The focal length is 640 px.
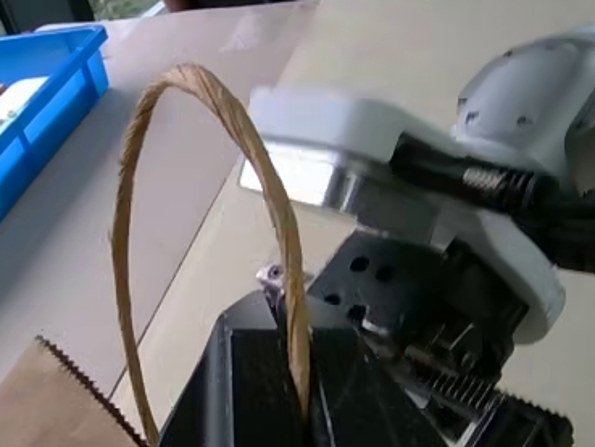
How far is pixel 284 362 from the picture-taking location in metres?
0.07

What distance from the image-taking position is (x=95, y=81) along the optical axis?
60.1 cm

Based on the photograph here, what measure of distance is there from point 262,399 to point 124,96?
0.59 meters

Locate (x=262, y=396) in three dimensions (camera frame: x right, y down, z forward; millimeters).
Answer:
(-4, 18, 66)

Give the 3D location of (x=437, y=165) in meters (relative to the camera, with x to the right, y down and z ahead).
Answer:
(0.033, -0.013, 0.157)

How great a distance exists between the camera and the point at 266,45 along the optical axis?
2.094 ft

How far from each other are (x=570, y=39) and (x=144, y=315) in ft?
0.84

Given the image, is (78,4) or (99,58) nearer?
(99,58)

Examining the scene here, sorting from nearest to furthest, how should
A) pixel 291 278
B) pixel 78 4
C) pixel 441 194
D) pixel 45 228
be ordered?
pixel 291 278 < pixel 441 194 < pixel 45 228 < pixel 78 4

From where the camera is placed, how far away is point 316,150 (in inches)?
6.07

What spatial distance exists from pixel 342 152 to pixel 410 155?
1.7 centimetres

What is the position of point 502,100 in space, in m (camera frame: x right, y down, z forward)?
(0.059, -0.035, 0.198)

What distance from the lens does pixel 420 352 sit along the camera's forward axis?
0.529 ft

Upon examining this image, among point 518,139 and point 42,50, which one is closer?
point 518,139

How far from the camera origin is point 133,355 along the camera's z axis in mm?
169

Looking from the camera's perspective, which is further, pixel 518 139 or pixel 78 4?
pixel 78 4

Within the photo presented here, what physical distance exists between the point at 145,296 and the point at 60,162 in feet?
0.70

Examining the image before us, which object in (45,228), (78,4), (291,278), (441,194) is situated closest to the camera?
(291,278)

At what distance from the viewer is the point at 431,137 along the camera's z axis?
0.16m

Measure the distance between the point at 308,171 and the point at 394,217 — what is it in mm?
27

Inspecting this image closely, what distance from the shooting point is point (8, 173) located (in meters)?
0.48

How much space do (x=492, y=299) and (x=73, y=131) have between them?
1.580 ft

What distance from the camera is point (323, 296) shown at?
0.585ft
